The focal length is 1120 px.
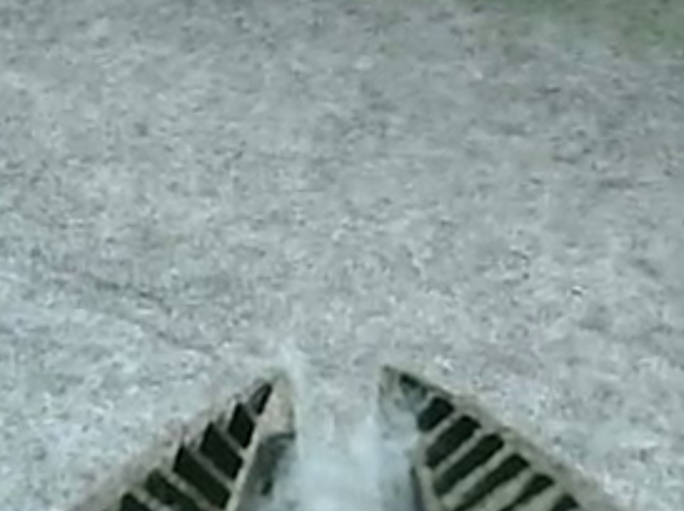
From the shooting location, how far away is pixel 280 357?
24.1 centimetres

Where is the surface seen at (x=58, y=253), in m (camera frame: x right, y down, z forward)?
(-0.064, -0.001, 0.258)

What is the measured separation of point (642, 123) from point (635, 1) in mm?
54

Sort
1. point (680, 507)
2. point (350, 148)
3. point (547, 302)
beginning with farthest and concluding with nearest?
point (350, 148), point (547, 302), point (680, 507)

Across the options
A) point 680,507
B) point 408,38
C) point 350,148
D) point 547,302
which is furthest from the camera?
point 408,38

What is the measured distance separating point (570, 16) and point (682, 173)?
67mm

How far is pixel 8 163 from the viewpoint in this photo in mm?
276

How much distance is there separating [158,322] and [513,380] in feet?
0.254

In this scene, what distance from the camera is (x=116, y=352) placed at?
0.788 feet

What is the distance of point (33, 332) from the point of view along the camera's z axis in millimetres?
243

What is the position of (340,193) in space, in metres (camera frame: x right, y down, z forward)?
(0.000, -0.015, 0.273)

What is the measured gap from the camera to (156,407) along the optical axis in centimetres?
23.2

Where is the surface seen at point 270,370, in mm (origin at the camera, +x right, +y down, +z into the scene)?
(-15, 24, 238)

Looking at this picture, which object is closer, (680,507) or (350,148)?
(680,507)

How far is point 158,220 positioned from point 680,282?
0.401ft

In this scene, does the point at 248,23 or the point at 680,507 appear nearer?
the point at 680,507

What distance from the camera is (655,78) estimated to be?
0.307 meters

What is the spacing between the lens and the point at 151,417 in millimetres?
230

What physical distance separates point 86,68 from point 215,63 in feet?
0.112

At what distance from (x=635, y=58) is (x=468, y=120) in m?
0.056

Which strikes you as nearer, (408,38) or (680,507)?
(680,507)

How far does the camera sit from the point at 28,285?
25.1cm

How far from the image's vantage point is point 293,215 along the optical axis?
0.268m
